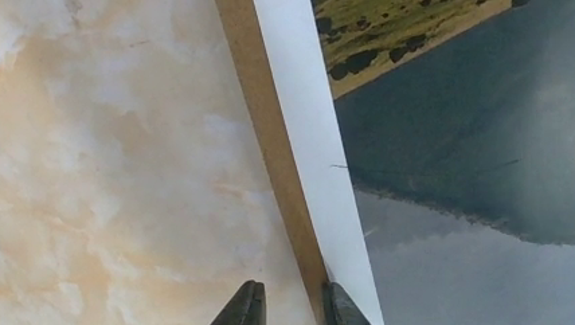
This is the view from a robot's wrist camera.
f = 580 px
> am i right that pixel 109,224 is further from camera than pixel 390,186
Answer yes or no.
yes
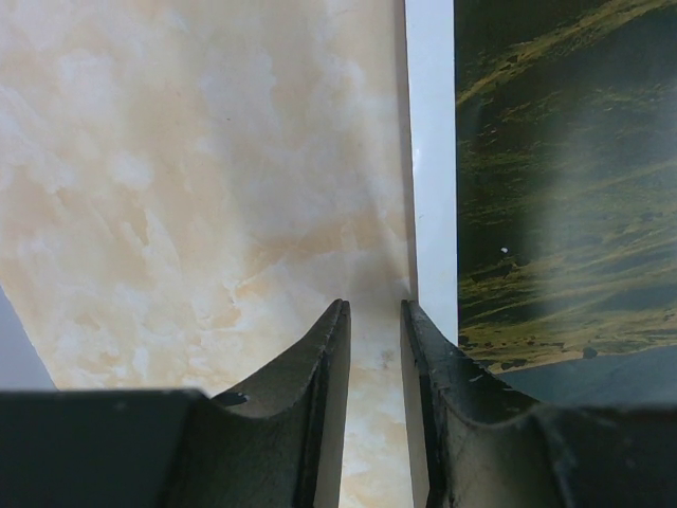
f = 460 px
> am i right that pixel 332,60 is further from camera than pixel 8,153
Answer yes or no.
no
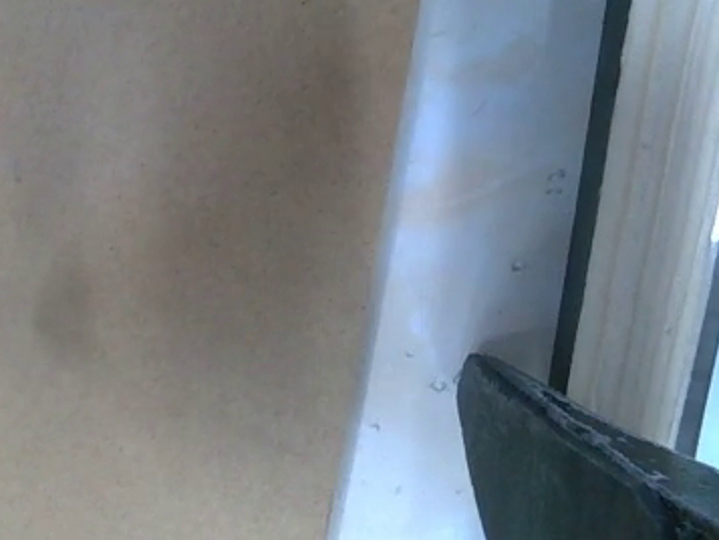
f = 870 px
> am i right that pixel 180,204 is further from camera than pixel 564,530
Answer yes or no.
yes
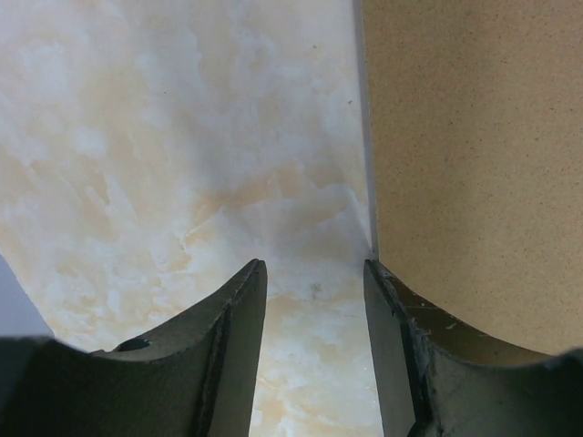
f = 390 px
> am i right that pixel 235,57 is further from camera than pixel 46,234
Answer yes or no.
no
